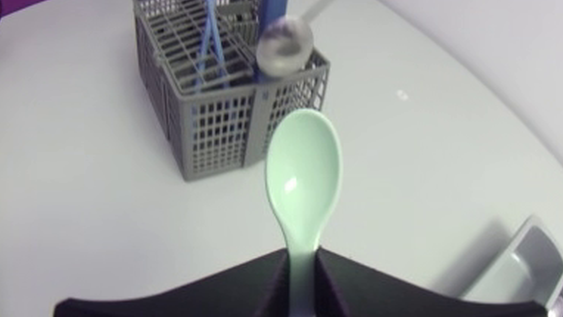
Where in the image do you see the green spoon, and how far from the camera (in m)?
[301,171], 0.108 m

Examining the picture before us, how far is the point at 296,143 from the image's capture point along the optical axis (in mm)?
110

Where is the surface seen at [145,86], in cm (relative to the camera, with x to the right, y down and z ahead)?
(-18.1, -9.6, 41.2)

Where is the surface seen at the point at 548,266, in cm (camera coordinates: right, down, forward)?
(32.6, 13.2, 29.9)

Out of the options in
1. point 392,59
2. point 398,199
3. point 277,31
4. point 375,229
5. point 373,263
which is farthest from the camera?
point 392,59

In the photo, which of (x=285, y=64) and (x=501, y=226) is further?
(x=501, y=226)

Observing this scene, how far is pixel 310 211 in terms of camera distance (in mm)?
104

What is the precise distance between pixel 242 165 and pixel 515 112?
59.7 cm

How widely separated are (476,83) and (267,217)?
551mm

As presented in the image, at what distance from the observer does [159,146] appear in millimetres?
361

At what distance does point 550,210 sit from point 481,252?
0.701ft

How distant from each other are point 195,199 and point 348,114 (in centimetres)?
24.1

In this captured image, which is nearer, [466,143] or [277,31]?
[277,31]

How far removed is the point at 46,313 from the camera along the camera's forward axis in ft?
0.728

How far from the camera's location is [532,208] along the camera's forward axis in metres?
0.410

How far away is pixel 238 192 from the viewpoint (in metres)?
0.343

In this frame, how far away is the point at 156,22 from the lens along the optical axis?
0.306 metres

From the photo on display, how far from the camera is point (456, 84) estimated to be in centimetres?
57.9
